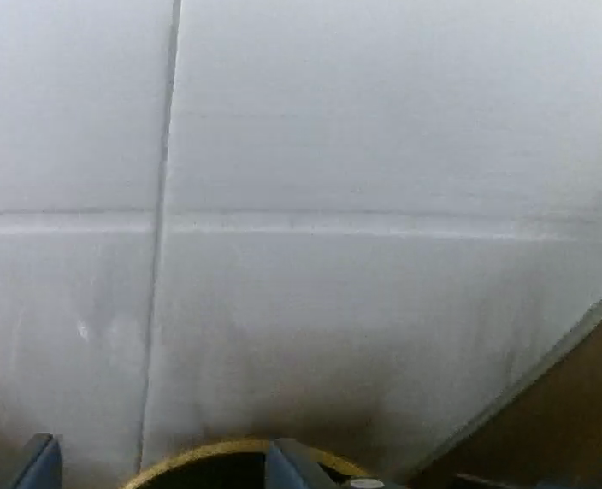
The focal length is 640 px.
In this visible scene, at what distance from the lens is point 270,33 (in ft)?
0.532

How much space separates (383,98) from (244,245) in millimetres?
76

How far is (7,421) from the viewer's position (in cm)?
31.2

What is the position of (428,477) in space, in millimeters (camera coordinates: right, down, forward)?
(108, 181, 480)

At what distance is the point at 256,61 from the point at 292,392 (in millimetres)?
208

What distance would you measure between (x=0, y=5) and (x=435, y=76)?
122 mm

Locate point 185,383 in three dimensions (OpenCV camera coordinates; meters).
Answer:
(-0.056, 0.068, 0.305)

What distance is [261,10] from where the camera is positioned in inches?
6.14

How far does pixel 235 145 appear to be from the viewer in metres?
0.191

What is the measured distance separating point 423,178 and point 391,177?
1.3 cm

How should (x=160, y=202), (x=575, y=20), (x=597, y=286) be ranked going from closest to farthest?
(x=575, y=20) < (x=160, y=202) < (x=597, y=286)

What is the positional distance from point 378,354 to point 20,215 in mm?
189

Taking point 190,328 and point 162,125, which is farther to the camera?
point 190,328

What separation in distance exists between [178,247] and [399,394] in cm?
18.9

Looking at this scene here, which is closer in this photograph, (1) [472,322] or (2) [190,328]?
(2) [190,328]

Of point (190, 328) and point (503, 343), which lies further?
point (503, 343)

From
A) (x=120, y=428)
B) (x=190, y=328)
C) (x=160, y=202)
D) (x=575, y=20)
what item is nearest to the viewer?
(x=575, y=20)

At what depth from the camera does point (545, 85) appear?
0.192 meters

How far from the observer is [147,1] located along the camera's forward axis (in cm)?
14.7

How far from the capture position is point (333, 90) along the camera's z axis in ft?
0.596

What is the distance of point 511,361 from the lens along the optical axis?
0.349 meters

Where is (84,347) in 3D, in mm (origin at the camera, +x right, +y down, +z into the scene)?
(-94, 45, 264)

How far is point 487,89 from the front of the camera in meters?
0.190
